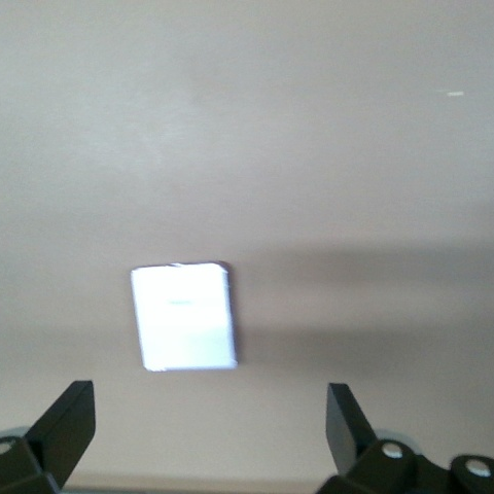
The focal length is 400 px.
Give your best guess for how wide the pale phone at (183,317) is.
about 0.082 m
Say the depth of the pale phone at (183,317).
about 0.329 m
